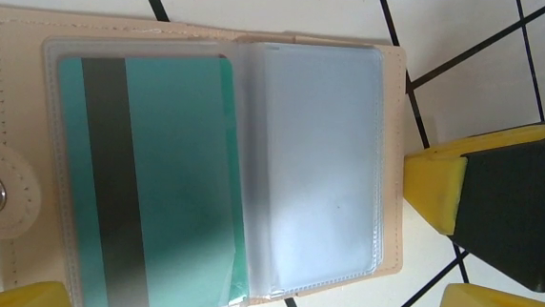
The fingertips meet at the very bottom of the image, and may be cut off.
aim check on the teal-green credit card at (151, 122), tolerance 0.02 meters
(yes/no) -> no
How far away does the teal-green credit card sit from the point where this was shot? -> 0.121 meters
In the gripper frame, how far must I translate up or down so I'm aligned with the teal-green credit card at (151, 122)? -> up 0.030 meters
